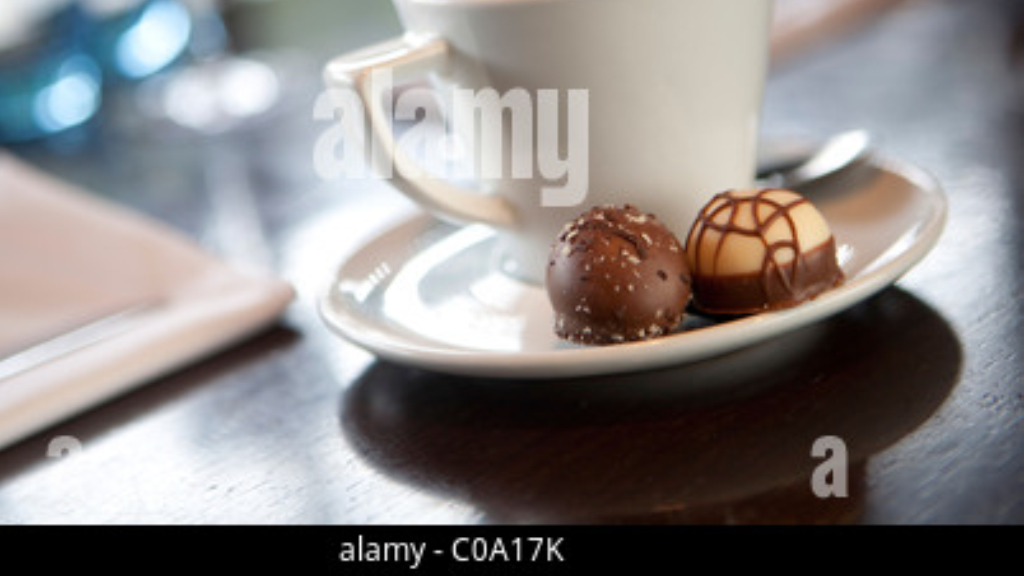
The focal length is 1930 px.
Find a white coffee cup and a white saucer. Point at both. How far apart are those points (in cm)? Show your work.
White coffee cup: at (582, 70), depth: about 42.8 cm
White saucer: at (513, 317), depth: about 43.5 cm
Difference in the image plane: about 5.7 cm
Depth difference = 43.5 - 42.8 = 0.7 cm
Distance = sqrt(difference in the image plane^2 + depth difference^2) = sqrt(5.7^2 + 0.7^2) = 5.7 cm
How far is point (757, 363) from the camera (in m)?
0.404
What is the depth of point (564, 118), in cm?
43.3
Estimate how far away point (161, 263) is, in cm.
51.6
